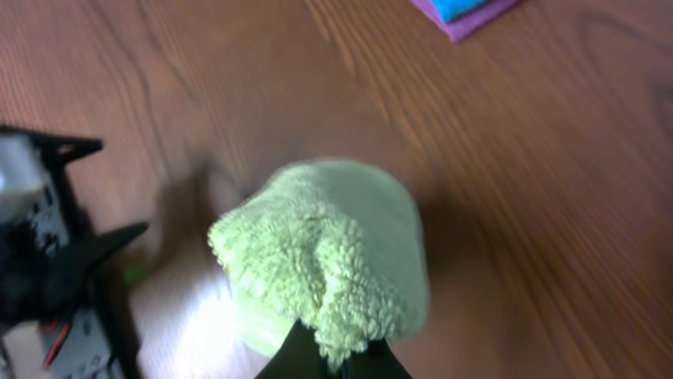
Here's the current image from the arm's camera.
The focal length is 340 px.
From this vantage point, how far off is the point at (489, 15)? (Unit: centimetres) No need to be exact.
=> 38 centimetres.
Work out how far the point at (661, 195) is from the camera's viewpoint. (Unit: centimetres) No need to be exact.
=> 32 centimetres.
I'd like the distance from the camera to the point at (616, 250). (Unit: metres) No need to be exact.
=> 0.32 metres.
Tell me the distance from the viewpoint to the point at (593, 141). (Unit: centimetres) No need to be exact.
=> 34 centimetres.
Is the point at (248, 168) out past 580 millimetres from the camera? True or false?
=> False.
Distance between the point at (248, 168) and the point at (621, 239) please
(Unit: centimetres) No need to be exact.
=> 39 centimetres.
